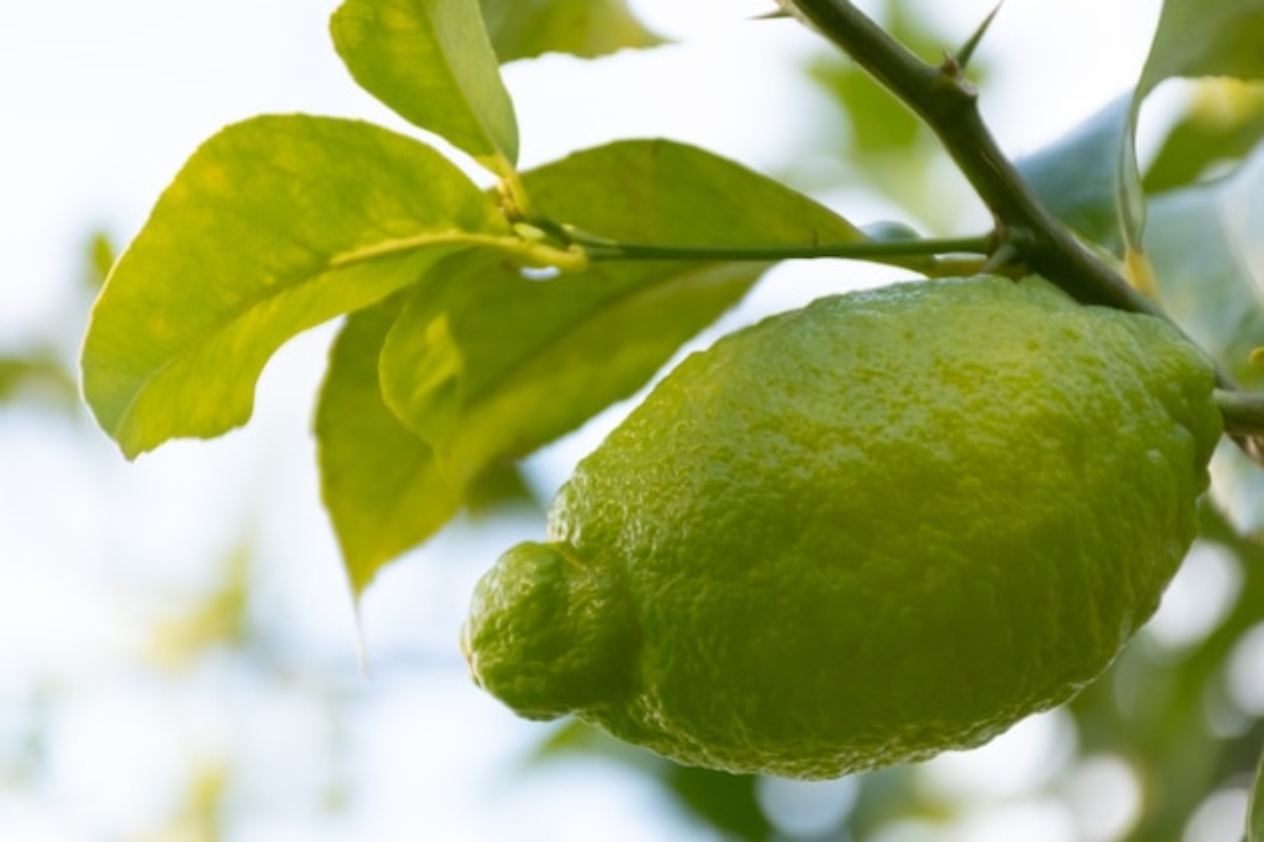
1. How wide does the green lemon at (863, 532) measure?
58 millimeters
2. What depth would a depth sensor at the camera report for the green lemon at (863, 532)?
334 millimeters
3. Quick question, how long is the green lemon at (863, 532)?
97 millimeters
